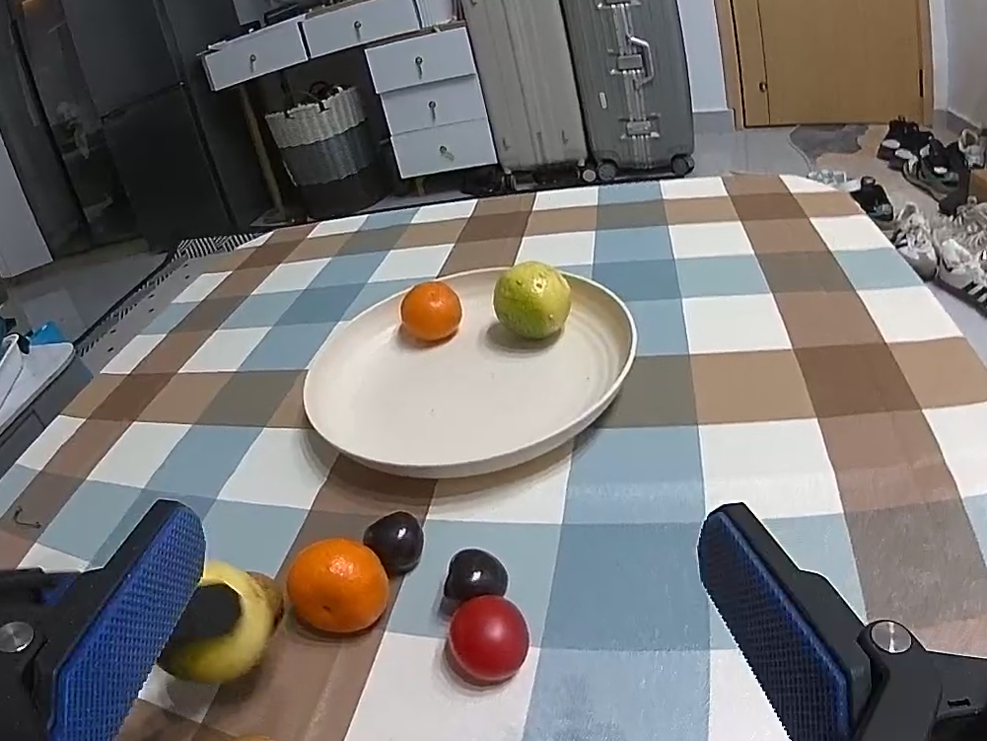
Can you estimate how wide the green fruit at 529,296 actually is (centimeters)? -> 4.6 cm
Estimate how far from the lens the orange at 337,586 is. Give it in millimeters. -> 218 mm
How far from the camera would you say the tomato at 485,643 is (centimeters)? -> 19.3 cm
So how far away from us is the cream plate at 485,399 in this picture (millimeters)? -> 346 mm
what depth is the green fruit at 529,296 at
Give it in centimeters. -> 35.7 cm
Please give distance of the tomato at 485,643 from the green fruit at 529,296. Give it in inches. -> 8.4 in
